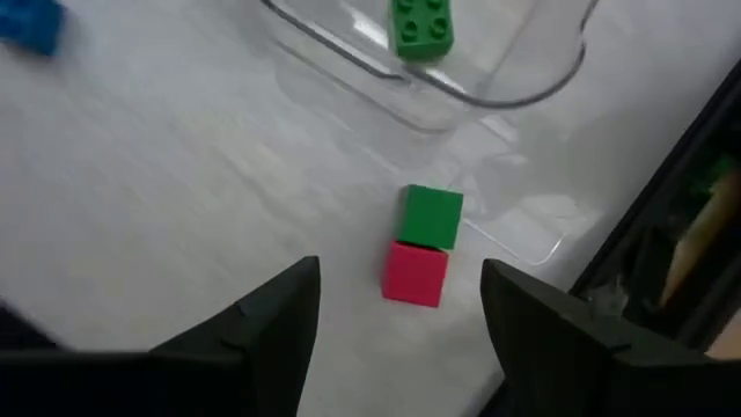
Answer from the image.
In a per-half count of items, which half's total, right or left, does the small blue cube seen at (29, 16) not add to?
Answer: right
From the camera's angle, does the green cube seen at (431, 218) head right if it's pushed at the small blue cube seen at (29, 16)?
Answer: no
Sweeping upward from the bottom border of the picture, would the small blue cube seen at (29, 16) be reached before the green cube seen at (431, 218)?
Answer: no
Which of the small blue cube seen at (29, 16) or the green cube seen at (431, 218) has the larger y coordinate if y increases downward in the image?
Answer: the green cube
